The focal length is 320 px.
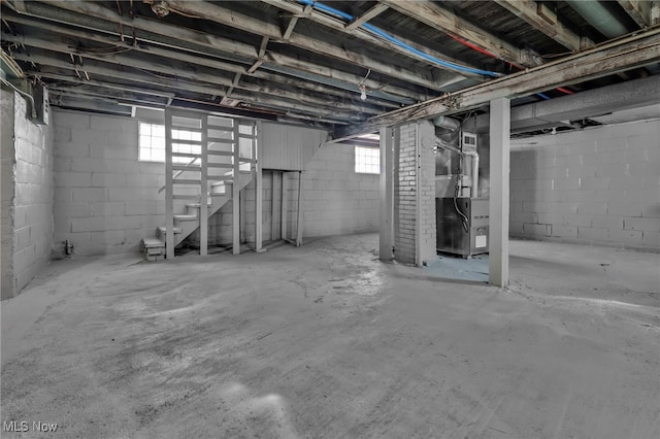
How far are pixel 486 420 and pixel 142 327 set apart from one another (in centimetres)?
241

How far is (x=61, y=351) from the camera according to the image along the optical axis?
2.08m

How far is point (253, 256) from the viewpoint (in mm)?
5359

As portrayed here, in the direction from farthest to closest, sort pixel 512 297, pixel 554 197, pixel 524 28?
pixel 554 197 → pixel 512 297 → pixel 524 28

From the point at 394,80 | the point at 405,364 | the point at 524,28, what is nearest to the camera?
the point at 405,364

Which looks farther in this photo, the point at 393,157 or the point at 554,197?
the point at 554,197

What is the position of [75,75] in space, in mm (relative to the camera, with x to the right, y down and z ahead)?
(-2867, -1622, 3568)

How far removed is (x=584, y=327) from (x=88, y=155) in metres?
6.69

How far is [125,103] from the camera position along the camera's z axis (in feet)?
14.9

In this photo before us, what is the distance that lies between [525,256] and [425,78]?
143 inches

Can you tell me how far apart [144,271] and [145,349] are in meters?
2.46

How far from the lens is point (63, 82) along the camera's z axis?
388 centimetres

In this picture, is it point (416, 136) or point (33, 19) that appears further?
point (416, 136)

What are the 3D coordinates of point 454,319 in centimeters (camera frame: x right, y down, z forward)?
(105, 85, 266)

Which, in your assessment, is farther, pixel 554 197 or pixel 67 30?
pixel 554 197

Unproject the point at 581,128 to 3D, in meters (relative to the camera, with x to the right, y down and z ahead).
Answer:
(4.98, -1.81, 6.28)

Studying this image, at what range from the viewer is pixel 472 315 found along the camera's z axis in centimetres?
276

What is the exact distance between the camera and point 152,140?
5.60 meters

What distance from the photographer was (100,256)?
5.15 m

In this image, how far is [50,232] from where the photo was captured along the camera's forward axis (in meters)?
4.64

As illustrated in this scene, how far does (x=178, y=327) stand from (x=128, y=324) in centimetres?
43

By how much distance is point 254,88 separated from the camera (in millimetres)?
3938

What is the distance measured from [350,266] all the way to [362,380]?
2.88m
